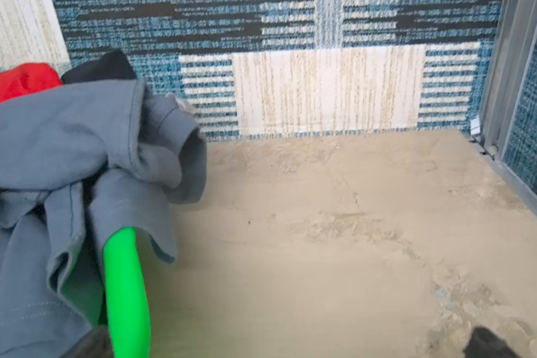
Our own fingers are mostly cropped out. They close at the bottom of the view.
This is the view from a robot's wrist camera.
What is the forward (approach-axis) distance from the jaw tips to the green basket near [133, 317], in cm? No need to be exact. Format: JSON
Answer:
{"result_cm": 5}
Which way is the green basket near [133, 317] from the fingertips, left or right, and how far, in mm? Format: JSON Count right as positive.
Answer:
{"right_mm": -67}
